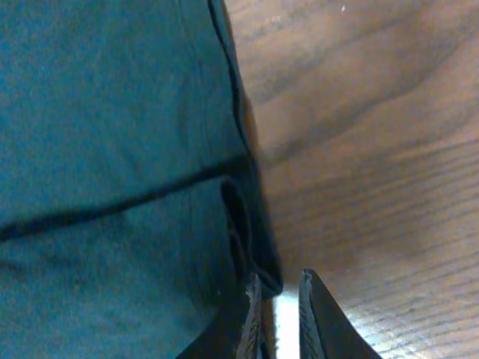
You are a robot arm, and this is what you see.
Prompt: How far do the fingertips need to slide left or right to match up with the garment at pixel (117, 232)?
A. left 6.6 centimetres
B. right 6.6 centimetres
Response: A

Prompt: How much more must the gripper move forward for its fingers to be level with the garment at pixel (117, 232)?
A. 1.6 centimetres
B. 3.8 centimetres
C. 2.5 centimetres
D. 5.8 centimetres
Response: B

